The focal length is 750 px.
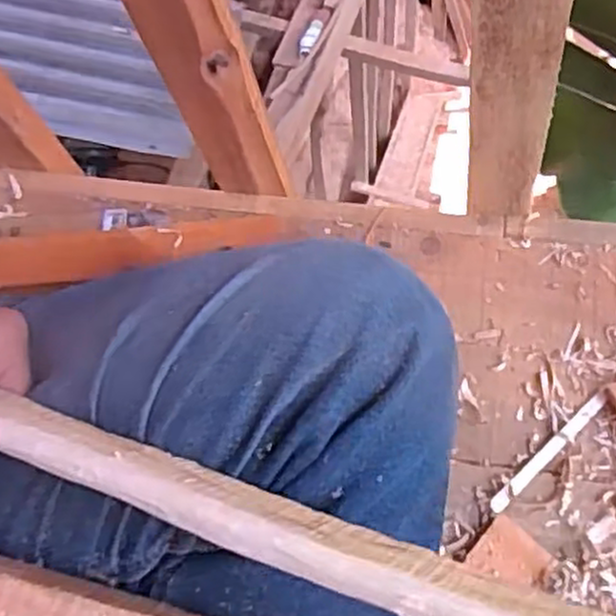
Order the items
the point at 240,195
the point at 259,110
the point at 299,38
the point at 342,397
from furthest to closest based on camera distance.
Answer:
the point at 299,38 → the point at 240,195 → the point at 259,110 → the point at 342,397

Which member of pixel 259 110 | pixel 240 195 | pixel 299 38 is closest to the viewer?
pixel 259 110

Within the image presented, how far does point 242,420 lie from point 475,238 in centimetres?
31.0

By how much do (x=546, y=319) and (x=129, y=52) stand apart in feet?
4.823

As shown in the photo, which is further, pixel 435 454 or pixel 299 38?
pixel 299 38

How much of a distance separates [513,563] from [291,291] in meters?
0.267

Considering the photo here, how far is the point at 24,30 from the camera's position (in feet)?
5.945

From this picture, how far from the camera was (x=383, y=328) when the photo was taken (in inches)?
12.52

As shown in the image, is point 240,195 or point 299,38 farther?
point 299,38

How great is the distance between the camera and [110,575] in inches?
13.79

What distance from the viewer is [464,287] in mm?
564

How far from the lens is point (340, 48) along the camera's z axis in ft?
6.196

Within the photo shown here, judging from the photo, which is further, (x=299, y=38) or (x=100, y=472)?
(x=299, y=38)

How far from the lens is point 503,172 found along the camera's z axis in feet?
1.693

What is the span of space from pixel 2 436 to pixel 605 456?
0.365 meters

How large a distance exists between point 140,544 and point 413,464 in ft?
0.382

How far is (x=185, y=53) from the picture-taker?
462mm

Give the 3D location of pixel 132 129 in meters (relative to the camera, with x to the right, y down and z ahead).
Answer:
(-0.378, -0.394, 1.678)

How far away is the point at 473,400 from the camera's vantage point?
533mm

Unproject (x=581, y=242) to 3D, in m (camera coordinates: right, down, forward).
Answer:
(0.208, -0.049, 0.550)

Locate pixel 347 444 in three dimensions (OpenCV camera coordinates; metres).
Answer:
(0.018, 0.055, 0.318)

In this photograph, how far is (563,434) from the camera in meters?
0.510

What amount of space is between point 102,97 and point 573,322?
1400mm
